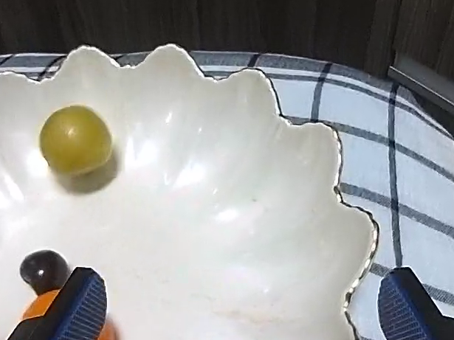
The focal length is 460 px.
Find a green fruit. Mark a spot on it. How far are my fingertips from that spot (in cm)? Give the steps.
Where the fingertips would meet: pixel (246, 273), depth ≈ 12.9 cm
Green fruit: pixel (73, 137), depth ≈ 26.0 cm
Ahead = object depth − fingertip depth = 26.0 − 12.9 = 13.1 cm
Right of the fingertips ≈ -10.2 cm
Down from the fingertips ≈ -4.3 cm
Total distance = √(ahead² + right² + down²) = √(13.1² + (-10.2)² + (-4.3)²) = 17.2 cm
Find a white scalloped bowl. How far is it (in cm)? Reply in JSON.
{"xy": [229, 251], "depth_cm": 25.6}
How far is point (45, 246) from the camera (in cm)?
25.9
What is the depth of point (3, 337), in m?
0.21
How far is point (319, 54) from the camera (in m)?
0.60
